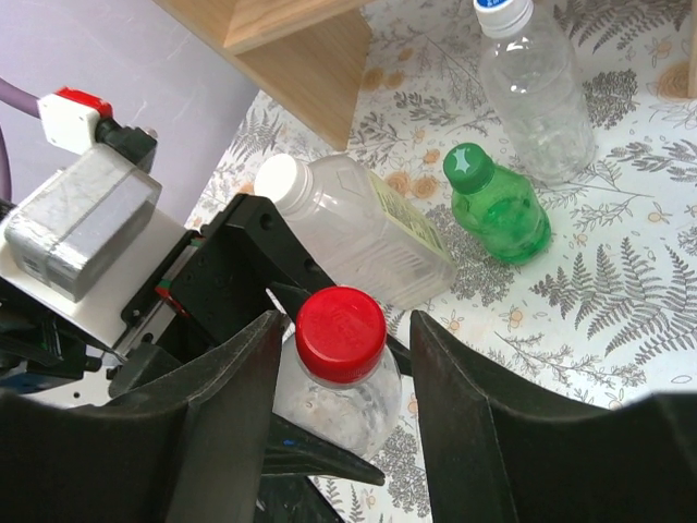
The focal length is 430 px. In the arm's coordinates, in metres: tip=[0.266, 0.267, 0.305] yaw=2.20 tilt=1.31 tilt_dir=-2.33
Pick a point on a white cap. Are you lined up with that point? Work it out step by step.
White cap: at (502, 16)
Going straight down, the gripper lands at: (538, 390)
Gap right in the picture ≈ 0.057 m, after correcting for the viewing angle (in raw pixels, the point is left of the landing spot)
Gap up in the picture ≈ 0.194 m
Picture right, in the arm's axes = (cos(yaw), sin(yaw)) = (cos(2.20), sin(2.20)) = (-0.589, 0.808)
Picture up, in the arm's axes = (-sin(yaw), cos(yaw)) = (-0.808, -0.589)
Move = gap right · picture right + gap up · picture up = 0.057 · (-0.589, 0.808) + 0.194 · (-0.808, -0.589) = (-0.190, -0.068) m
Goal = tip + move = (0.266, 0.267) + (-0.190, -0.068) = (0.076, 0.199) m
Length of the move = √((-0.190)² + (-0.068)²) = 0.202 m
Lined up (within 0.02 m)? 0.202 ≥ 0.02, so no
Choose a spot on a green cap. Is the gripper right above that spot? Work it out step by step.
Green cap: at (468, 166)
Going straight down, the gripper lands at: (538, 390)
Gap right in the picture ≈ 0.012 m, after correcting for the viewing angle (in raw pixels, the point is left of the landing spot)
Gap up in the picture ≈ 0.131 m
Picture right, in the arm's axes = (cos(yaw), sin(yaw)) = (cos(2.20), sin(2.20)) = (-0.589, 0.808)
Picture up, in the arm's axes = (-sin(yaw), cos(yaw)) = (-0.808, -0.589)
Move = gap right · picture right + gap up · picture up = 0.012 · (-0.589, 0.808) + 0.131 · (-0.808, -0.589) = (-0.113, -0.067) m
Goal = tip + move = (0.266, 0.267) + (-0.113, -0.067) = (0.153, 0.200) m
Length of the move = √((-0.113)² + (-0.067)²) = 0.131 m
Lined up (within 0.02 m)? 0.131 ≥ 0.02, so no
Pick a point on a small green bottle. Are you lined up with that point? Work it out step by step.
Small green bottle: at (497, 206)
Going straight down, the gripper lands at: (538, 390)
Gap right in the picture ≈ 0.016 m, after correcting for the viewing angle (in raw pixels, the point is left of the landing spot)
Gap up in the picture ≈ 0.121 m
Picture right, in the arm's axes = (cos(yaw), sin(yaw)) = (cos(2.20), sin(2.20)) = (-0.589, 0.808)
Picture up, in the arm's axes = (-sin(yaw), cos(yaw)) = (-0.808, -0.589)
Move = gap right · picture right + gap up · picture up = 0.016 · (-0.589, 0.808) + 0.121 · (-0.808, -0.589) = (-0.107, -0.058) m
Goal = tip + move = (0.266, 0.267) + (-0.107, -0.058) = (0.159, 0.209) m
Length of the move = √((-0.107)² + (-0.058)²) = 0.122 m
Lined up (within 0.02 m)? 0.122 ≥ 0.02, so no
